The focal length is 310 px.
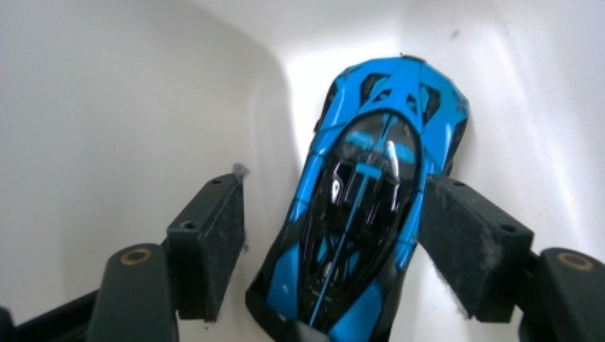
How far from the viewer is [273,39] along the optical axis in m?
0.19

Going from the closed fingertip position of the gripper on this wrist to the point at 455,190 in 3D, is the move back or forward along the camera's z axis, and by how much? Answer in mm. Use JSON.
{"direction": "back", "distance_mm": 27}

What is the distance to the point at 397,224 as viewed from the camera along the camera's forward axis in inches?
5.47

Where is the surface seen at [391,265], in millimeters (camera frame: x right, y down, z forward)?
(41, 42, 139)

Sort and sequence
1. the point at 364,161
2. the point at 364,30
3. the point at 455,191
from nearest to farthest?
the point at 455,191 < the point at 364,161 < the point at 364,30

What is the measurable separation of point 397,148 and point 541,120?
0.260 ft

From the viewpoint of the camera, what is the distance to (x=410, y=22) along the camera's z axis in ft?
0.57

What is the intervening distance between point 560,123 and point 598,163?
0.03 meters

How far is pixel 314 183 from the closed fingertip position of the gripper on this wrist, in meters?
0.04

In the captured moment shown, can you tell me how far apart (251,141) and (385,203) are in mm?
92

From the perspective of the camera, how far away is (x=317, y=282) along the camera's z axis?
0.14 meters

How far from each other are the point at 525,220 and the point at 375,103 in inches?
3.75

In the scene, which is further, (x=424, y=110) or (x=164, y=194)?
(x=164, y=194)

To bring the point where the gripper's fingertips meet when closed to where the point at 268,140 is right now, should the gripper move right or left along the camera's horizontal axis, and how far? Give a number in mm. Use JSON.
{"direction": "left", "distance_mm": 29}

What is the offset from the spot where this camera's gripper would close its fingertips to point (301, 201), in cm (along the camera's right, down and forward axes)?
(-0.9, 0.6, 4.0)

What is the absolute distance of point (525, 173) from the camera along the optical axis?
0.508ft

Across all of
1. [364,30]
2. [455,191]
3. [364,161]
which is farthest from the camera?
[364,30]

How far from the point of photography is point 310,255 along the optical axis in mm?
145

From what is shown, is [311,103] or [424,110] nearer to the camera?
[424,110]

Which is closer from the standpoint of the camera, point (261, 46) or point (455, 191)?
point (455, 191)

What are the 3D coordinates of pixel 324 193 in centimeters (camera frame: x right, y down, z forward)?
(1.1, 1.0, 14.8)

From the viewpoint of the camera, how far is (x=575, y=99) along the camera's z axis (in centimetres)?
15.2

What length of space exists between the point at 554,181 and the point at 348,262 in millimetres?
110

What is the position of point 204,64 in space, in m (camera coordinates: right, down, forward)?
(-0.064, -0.071, 0.204)

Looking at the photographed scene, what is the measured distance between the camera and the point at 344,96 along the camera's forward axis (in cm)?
15.4

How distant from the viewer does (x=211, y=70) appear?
7.96 inches

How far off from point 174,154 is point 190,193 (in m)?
0.03
